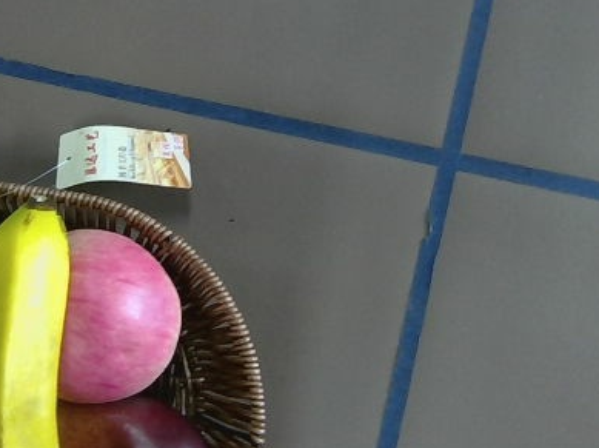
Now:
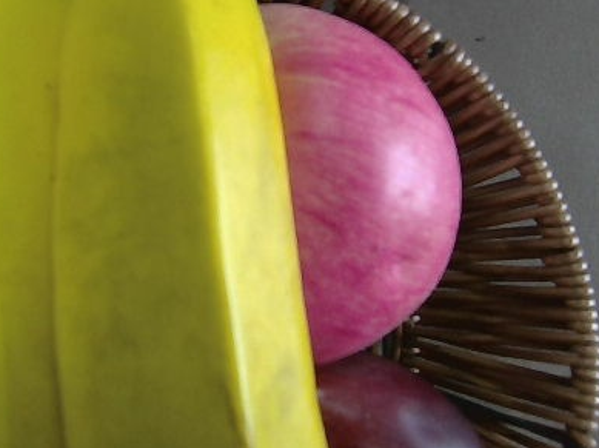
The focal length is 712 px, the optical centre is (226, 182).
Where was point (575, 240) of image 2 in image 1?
[245, 332]
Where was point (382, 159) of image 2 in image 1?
[106, 308]
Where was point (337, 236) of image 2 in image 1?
[86, 342]
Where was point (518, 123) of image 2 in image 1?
[211, 273]
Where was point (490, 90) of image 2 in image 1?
[195, 257]
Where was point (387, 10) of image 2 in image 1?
[143, 221]
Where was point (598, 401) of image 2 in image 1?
[262, 417]
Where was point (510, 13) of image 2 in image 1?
[246, 204]
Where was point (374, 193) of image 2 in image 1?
[102, 323]
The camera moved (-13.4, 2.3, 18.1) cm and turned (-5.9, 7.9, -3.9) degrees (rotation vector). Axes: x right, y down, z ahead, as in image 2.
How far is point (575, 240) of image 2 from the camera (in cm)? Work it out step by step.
In image 1: (245, 332)
Lens distortion: small
Corrected for the turn = (245, 332) rotated by (5.9, -7.9, 3.9) degrees = (139, 255)
Shift in x = 139 - 575 = -436 px
Pixels from centre = 139 - 226 = -87 px
Depth = (focal length × move right - pixels from centre × move ahead) / shift = (712 × (-13.4) - (-87) × 18.1) / (-436) = (-9540.8 - (-1574.7)) / (-436) = -7966.1 / (-436) = 18.3 cm
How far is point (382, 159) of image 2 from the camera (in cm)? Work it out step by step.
In image 1: (106, 308)
Lens distortion: small
Corrected for the turn = (106, 308) rotated by (5.9, -7.9, 3.9) degrees = (-2, 224)
Shift in x = -2 - 382 = -384 px
Pixels from centre = -2 - 226 = -228 px
Depth = (focal length × move right - pixels from centre × move ahead) / shift = (712 × (-13.4) - (-228) × 18.1) / (-384) = (-9540.8 - (-4126.8)) / (-384) = -5414 / (-384) = 14.1 cm
